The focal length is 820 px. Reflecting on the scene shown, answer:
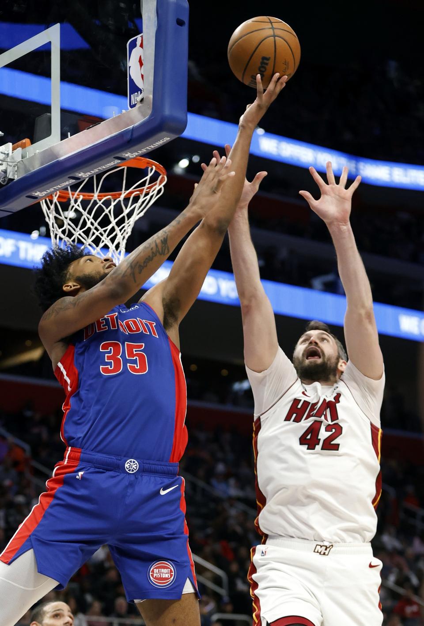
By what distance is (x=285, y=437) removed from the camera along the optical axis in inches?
145

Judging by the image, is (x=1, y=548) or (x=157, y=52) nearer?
(x=157, y=52)

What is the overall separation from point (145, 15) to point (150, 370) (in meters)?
1.49

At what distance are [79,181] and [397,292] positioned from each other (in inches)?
511

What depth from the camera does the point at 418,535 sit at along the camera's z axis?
47.7 ft

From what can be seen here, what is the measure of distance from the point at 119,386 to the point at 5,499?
8.03 meters

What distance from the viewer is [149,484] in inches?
126

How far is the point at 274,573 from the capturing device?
136 inches

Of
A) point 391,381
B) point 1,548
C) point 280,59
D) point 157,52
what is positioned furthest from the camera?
point 391,381

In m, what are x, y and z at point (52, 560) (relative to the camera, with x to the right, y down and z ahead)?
(-0.59, 0.92, 3.03)

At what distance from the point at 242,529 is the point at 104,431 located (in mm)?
9853

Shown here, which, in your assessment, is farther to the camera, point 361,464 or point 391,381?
point 391,381

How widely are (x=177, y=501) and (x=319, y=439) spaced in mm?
752

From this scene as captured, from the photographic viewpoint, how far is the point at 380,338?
15.9m

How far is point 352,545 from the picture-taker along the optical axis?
3.51 metres

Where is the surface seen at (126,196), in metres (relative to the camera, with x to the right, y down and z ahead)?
(-0.53, -0.72, 5.07)

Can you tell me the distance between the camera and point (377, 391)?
12.6ft

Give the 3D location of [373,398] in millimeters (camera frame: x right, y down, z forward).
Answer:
(758, 400, 3824)

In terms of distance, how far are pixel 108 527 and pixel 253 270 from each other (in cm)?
145

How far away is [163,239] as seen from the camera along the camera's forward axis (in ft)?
11.0

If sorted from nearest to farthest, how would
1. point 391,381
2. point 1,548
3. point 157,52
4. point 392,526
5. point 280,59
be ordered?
point 157,52 → point 280,59 → point 1,548 → point 392,526 → point 391,381

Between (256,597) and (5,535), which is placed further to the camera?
(5,535)

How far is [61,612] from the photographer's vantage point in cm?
429
